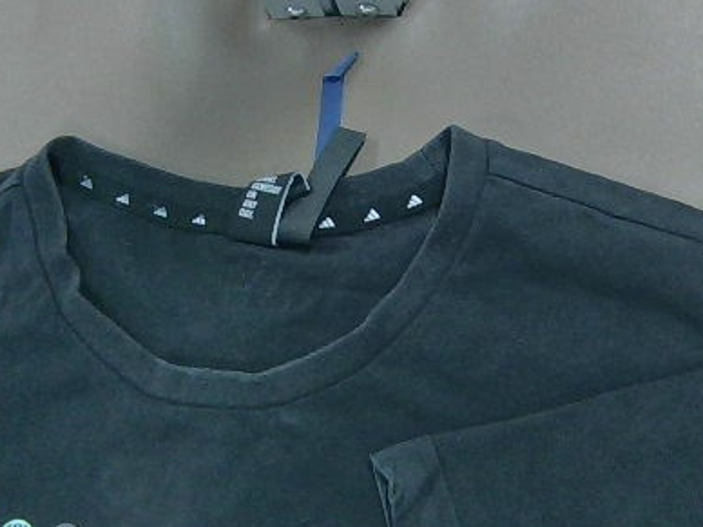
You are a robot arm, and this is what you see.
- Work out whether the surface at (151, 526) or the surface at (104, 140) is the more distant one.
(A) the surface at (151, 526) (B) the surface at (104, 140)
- (B)
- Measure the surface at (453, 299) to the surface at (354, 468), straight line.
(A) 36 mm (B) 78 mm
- (B)
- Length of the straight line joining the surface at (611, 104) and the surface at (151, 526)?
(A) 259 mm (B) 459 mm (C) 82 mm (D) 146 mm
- (A)
